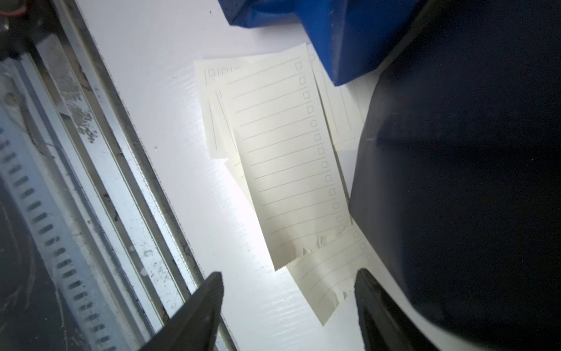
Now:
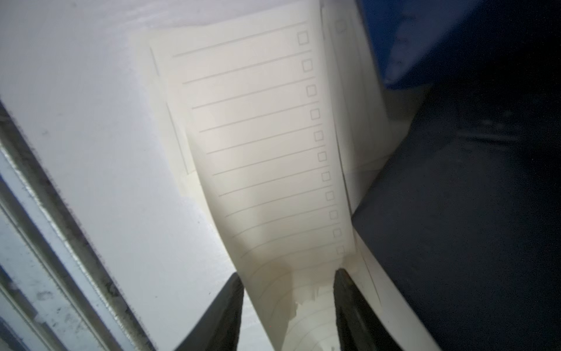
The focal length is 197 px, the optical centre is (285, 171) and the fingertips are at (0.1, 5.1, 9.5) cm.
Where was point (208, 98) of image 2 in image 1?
[246, 106]
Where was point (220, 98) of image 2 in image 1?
[252, 104]
